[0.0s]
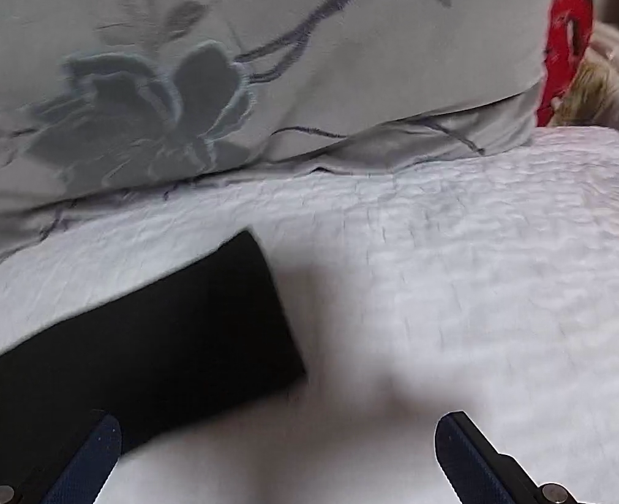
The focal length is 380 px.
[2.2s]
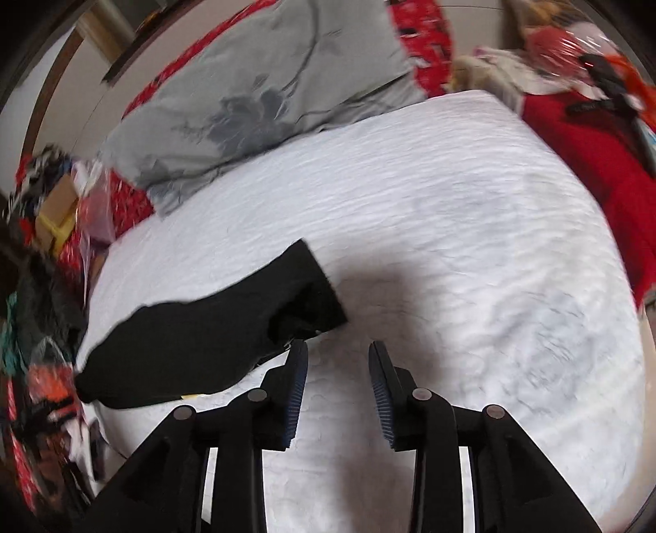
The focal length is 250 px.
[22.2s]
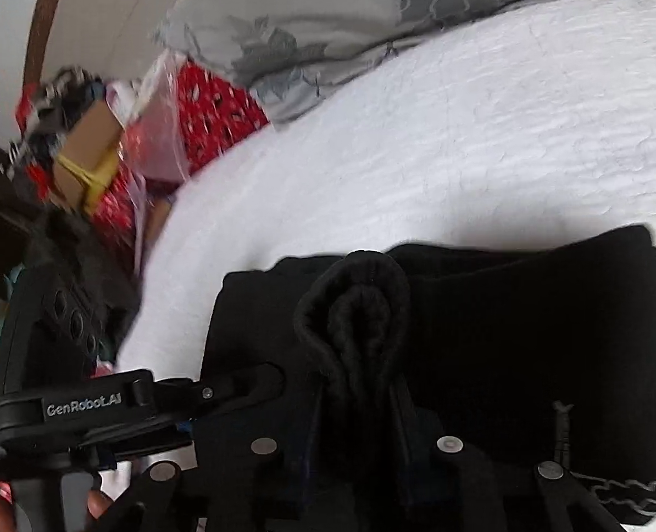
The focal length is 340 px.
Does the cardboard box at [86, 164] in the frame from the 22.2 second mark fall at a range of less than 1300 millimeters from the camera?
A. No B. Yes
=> B
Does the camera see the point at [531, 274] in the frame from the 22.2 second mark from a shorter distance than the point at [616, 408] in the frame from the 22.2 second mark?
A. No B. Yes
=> A
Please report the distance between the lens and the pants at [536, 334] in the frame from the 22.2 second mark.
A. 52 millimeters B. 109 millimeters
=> B
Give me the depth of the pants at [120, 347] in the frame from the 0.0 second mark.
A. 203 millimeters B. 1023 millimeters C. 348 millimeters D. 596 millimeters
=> A
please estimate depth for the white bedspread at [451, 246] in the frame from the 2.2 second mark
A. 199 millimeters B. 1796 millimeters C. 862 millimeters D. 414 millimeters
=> A
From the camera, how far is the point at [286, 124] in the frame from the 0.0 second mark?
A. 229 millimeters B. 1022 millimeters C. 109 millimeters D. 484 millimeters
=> A
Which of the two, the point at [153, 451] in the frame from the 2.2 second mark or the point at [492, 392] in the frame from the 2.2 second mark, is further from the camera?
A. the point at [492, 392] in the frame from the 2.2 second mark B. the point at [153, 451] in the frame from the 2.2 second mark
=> A
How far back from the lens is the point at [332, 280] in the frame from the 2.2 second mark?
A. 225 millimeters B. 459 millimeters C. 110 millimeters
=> A
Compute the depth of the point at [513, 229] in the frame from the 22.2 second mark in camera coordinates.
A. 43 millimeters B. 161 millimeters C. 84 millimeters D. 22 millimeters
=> B
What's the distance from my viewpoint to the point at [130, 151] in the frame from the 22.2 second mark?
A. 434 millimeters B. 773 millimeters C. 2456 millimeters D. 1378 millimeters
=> B
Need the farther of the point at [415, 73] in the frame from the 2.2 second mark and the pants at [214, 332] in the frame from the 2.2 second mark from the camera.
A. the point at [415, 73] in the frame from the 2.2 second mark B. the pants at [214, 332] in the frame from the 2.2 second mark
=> A
